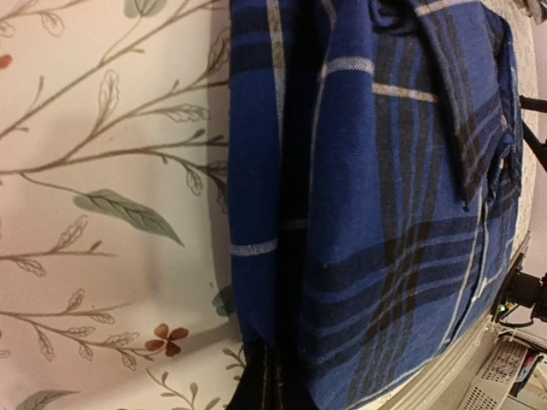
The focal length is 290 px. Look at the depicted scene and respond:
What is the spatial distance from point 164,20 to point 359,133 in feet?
0.212

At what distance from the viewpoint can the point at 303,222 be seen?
0.315 feet

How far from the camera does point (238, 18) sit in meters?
0.074

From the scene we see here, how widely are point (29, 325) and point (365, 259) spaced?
11.2cm

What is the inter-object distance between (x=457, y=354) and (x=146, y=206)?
42.9 centimetres

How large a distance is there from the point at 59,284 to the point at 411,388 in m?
0.315

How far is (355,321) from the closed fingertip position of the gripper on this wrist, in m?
0.031

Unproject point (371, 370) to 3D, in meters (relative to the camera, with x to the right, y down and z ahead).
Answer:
(0.049, 0.082, 0.119)

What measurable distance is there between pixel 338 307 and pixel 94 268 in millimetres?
75

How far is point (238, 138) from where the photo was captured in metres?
0.082

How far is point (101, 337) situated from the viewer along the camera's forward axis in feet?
0.251

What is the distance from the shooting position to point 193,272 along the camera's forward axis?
0.090 metres

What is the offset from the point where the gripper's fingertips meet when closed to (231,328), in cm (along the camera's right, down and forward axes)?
(-1.5, -0.4, 0.9)

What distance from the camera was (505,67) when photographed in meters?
0.180

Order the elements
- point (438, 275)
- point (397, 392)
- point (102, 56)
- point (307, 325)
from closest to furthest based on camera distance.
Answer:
point (102, 56), point (307, 325), point (438, 275), point (397, 392)

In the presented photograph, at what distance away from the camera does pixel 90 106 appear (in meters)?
0.065

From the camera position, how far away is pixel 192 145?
0.083 m

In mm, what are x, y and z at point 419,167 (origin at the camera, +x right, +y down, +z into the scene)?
(67, -15, 120)

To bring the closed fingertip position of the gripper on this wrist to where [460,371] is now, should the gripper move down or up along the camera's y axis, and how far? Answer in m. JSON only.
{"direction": "down", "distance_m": 0.233}

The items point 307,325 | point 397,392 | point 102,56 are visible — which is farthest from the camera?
point 397,392

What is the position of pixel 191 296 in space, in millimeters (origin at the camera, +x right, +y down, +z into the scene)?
(-27, 32, 91)

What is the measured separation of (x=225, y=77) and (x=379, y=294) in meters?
0.096

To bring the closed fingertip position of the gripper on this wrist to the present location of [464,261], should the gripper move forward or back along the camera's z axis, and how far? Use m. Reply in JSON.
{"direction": "forward", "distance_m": 0.055}

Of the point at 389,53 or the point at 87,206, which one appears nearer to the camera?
the point at 87,206

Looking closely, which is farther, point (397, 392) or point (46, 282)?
point (397, 392)

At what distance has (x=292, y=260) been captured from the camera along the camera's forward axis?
0.097m

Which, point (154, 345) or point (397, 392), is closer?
point (154, 345)
